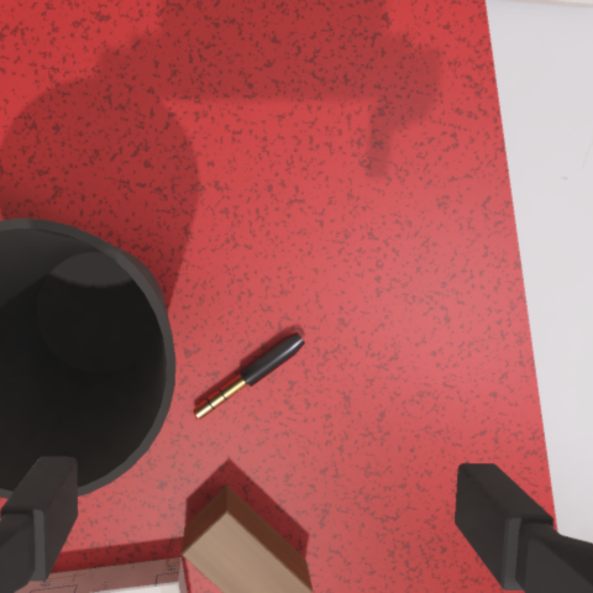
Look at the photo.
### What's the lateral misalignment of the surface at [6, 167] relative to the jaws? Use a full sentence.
Relative to the jaws, the side-to-side position of the surface at [6, 167] is 11.2 cm left.

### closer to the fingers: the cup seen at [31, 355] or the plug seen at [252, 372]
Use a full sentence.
For the cup seen at [31, 355] versus the plug seen at [252, 372], the item nearer the tool tip is the plug.

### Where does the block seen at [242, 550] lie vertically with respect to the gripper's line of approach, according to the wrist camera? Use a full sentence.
The up/down offset of the block seen at [242, 550] from the tool axis, in the gripper's frame, is 8.8 cm down.

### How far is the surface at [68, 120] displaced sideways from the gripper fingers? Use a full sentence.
Measured sideways from the fingers, the position of the surface at [68, 120] is 8.2 cm left.

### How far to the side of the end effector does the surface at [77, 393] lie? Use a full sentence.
Measured sideways from the fingers, the position of the surface at [77, 393] is 7.5 cm left.

